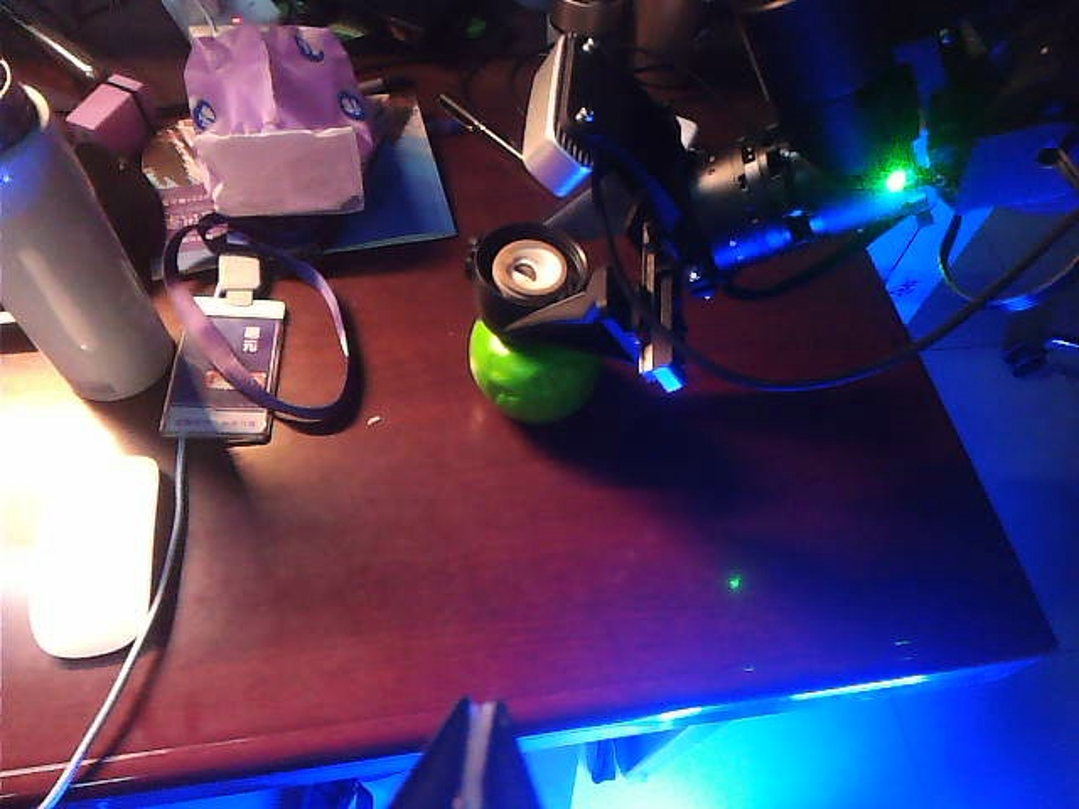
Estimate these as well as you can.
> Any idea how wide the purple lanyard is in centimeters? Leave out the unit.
9.4
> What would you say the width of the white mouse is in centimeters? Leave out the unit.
6.5
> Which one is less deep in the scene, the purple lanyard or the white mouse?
white mouse
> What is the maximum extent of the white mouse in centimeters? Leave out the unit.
10.5
